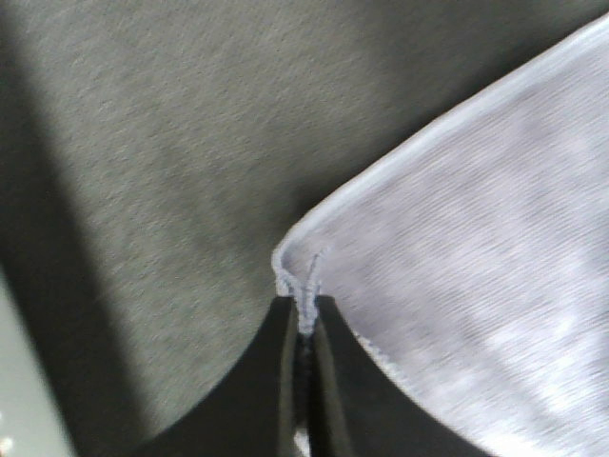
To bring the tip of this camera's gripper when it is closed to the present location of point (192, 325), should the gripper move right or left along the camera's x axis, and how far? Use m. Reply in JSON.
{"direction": "left", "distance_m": 0.041}

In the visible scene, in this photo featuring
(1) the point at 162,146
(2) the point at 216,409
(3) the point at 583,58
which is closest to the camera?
(2) the point at 216,409

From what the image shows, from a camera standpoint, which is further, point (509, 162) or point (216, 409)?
point (509, 162)

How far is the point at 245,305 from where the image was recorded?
172mm

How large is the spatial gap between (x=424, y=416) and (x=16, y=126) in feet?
0.564

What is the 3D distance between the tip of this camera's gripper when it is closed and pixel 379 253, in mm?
50

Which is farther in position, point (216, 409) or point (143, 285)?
point (143, 285)

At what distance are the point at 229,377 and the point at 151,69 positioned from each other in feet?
0.391

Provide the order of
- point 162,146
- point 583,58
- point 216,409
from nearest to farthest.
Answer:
point 216,409 → point 583,58 → point 162,146

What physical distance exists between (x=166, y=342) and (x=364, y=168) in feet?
0.326

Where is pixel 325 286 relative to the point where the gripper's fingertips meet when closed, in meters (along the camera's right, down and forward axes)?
(0.008, -0.004, 0.042)

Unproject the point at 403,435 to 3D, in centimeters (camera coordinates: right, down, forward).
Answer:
(1.4, 3.1, 6.4)

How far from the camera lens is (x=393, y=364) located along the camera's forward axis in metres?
0.165

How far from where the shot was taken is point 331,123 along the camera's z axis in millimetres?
156

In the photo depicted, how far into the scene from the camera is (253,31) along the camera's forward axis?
0.510 feet

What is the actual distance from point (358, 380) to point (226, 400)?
0.022 meters

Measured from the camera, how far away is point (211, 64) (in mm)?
159

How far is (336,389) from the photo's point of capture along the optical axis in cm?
7.7

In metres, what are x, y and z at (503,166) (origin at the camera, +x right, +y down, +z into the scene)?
(0.063, -0.013, 0.149)

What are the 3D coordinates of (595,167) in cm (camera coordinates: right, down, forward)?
(8.9, -1.2, 14.5)

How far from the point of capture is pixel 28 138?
174 millimetres

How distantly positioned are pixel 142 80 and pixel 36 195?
60 millimetres

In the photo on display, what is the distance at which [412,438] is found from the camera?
63mm

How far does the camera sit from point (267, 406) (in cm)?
7.1

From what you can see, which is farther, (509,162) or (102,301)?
(102,301)

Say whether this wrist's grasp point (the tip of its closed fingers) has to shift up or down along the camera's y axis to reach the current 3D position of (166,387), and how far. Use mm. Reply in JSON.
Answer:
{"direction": "down", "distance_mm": 37}

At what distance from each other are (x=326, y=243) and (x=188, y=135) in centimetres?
6.1
